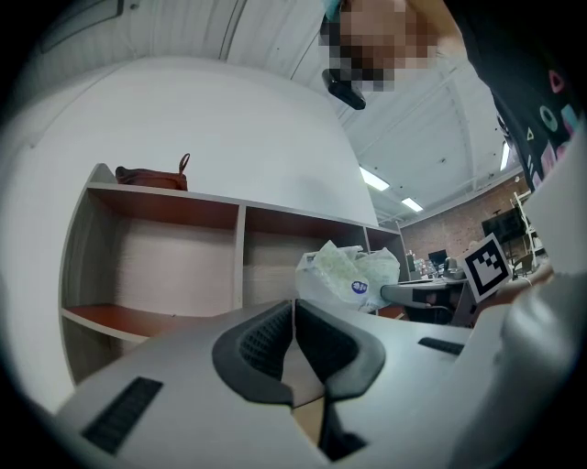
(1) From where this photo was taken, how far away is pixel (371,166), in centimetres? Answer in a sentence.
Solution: The distance from the camera to pixel (371,166) is 192.9cm.
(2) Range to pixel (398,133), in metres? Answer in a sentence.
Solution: In this image, the depth of pixel (398,133) is roughly 1.313m.
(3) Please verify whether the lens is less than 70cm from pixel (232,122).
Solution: yep
